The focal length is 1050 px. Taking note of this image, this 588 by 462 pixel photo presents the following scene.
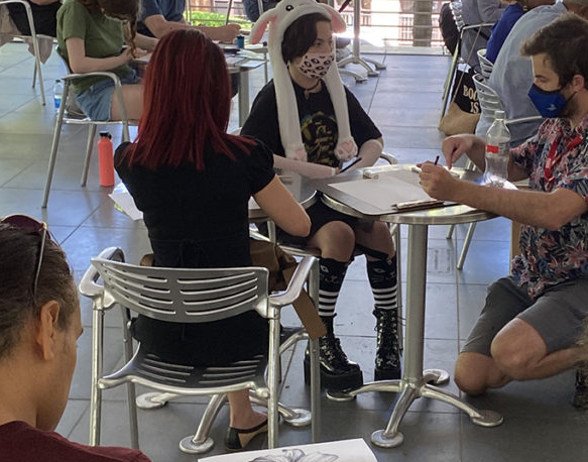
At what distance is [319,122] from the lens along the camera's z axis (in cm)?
359

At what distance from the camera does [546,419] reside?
10.6 ft

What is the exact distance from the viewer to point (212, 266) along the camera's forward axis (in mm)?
2728

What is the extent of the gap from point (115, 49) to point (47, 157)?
1.04m

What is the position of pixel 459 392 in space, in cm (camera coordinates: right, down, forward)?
(54, 53, 338)

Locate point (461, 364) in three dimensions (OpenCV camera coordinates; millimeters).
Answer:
(527, 421, 3270)

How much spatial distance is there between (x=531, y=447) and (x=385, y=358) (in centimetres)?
62

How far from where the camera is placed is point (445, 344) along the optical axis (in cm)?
375

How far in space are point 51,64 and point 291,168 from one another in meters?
6.61

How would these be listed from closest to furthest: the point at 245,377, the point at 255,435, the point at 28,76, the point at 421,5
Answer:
the point at 245,377 < the point at 255,435 < the point at 28,76 < the point at 421,5

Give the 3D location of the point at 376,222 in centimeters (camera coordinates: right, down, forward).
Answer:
(27, -3, 344)

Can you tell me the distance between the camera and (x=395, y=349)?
3484 millimetres

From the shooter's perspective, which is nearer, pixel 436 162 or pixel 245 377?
pixel 245 377

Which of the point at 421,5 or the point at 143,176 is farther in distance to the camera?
the point at 421,5

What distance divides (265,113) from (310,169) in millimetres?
314

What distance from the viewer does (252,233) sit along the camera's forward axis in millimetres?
3105

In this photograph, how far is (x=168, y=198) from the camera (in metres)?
2.66

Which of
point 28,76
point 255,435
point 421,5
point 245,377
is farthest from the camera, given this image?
point 421,5

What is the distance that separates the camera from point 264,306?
8.24 feet

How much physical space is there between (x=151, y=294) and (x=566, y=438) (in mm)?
1389

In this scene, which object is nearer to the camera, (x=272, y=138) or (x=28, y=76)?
(x=272, y=138)

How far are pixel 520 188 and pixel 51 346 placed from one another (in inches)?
88.7

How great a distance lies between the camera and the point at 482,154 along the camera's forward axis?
11.4 feet
